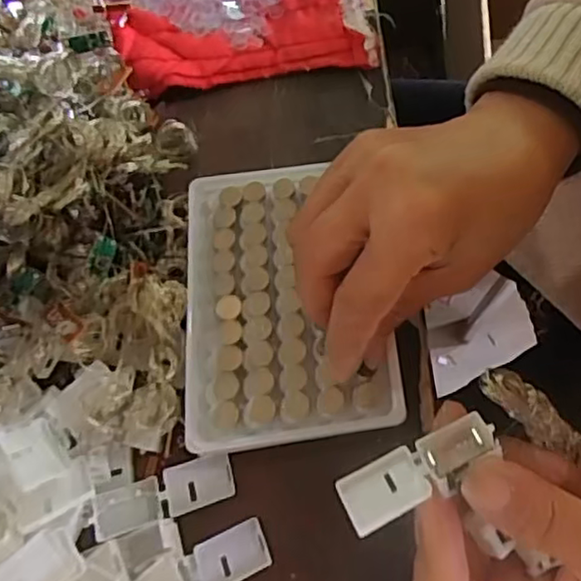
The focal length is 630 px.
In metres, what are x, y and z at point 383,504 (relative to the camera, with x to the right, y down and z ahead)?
(0.032, 0.068, 0.218)

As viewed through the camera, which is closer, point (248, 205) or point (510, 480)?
point (510, 480)

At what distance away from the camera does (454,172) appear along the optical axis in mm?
232

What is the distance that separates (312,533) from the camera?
0.298 meters

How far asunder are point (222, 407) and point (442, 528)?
11.3 centimetres

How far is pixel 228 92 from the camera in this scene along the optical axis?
365 millimetres

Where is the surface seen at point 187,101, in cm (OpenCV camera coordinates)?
(-5.8, -11.0, 36.5)

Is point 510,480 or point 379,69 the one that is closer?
point 510,480

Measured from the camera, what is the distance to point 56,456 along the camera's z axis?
28.9cm

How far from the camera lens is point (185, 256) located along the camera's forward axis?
330 millimetres

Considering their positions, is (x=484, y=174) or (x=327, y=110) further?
(x=327, y=110)

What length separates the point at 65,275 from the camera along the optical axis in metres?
0.319

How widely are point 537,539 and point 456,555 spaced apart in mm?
27

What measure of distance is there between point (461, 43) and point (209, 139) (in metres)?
0.707

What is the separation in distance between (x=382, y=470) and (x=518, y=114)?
15.5 centimetres

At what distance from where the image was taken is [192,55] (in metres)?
0.368

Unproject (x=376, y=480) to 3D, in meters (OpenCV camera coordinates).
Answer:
(0.031, 0.062, 0.225)

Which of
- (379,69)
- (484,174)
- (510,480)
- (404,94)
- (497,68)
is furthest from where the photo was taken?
(404,94)

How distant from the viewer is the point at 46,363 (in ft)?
1.039

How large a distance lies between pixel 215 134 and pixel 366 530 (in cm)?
22.6

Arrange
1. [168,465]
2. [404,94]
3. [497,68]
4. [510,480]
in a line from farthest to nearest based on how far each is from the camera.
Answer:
1. [404,94]
2. [168,465]
3. [497,68]
4. [510,480]

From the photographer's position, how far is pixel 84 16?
38.0cm

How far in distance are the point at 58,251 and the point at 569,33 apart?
0.846ft
